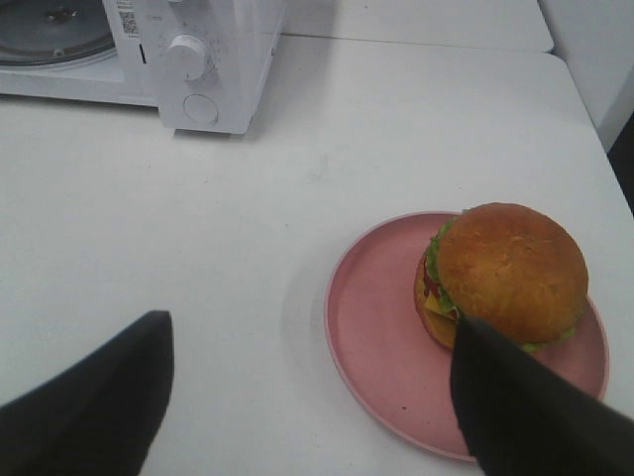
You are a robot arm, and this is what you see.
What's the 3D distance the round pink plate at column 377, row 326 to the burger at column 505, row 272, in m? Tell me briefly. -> Best guess: 0.128 m.
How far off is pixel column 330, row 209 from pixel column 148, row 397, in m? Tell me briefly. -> It comes to 0.389 m.
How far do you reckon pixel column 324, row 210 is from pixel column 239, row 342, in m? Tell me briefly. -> The distance is about 0.155 m.
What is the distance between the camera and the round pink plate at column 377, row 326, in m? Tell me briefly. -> That's 0.398 m.
